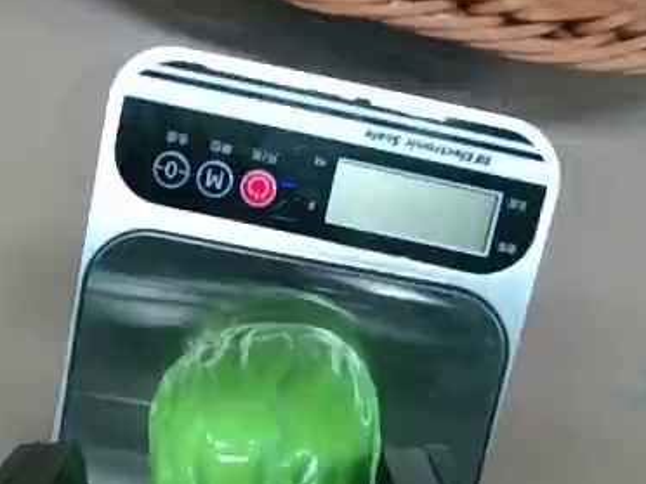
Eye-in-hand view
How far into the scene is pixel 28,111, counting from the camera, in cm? Around 22.8cm.
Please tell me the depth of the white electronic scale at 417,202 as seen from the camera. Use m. Around 0.219m.
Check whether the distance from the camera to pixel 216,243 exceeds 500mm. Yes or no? No.
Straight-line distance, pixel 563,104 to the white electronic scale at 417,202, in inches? Around 2.5in.
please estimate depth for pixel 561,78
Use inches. Around 9.3in.
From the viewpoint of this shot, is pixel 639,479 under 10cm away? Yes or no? No.
